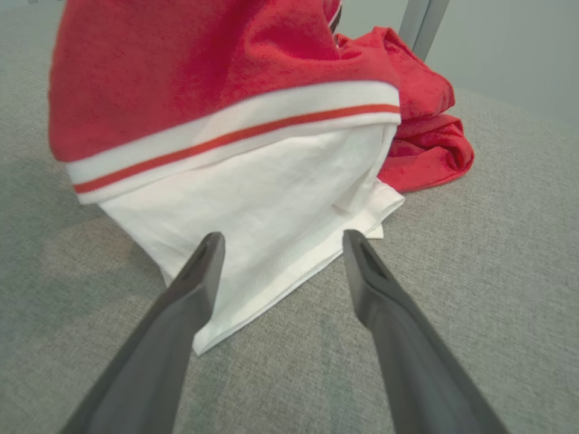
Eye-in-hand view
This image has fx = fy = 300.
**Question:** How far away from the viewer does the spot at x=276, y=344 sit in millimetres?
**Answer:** 130

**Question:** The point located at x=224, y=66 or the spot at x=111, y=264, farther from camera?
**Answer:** spot at x=111, y=264

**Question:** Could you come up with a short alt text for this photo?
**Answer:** Two dark gripper fingers reach toward a bundle of red and white fabric.

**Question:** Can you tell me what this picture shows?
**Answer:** It shows red fabric with a white band and a red stripe, along with white cloth, lying on a grey surface in front of two dark gripper fingers.

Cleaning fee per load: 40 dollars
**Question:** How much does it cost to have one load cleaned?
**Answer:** The cleaning fee is 40 dollars per load.

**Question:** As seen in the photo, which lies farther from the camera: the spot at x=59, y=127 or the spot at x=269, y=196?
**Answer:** spot at x=269, y=196

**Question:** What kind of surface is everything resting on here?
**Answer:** A flat, speckled grey surface

